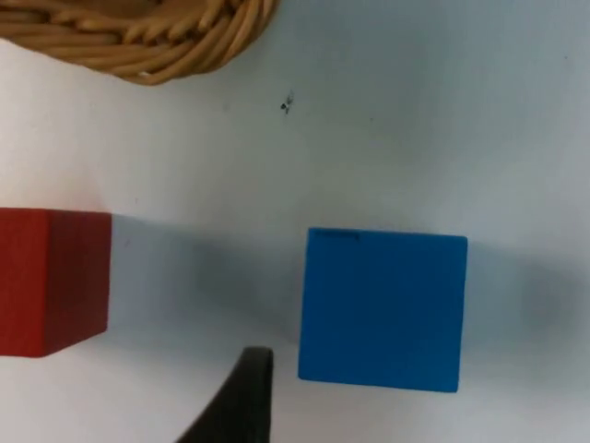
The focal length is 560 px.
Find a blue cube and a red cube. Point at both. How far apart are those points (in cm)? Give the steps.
Blue cube: pixel (382, 322), depth ≈ 17.5 cm
Red cube: pixel (53, 251), depth ≈ 19.0 cm
Gap in the image plane ≈ 11.0 cm
Depth gap = 19.0 - 17.5 = 1.5 cm
Distance = √(gap in the image plane² + depth gap²) = √(11.0² + 1.5²) = 11.1 cm
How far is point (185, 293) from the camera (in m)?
0.234
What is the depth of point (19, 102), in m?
0.240
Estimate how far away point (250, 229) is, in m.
0.231
